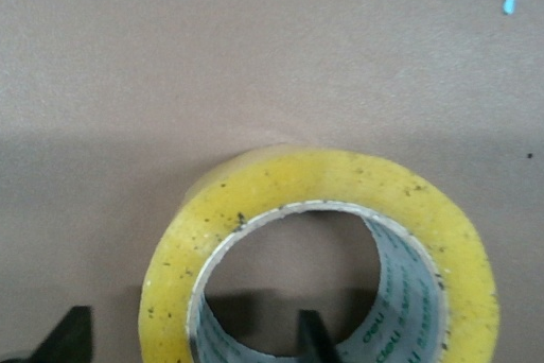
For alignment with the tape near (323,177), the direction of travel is right.
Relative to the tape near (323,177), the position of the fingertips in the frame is lower.
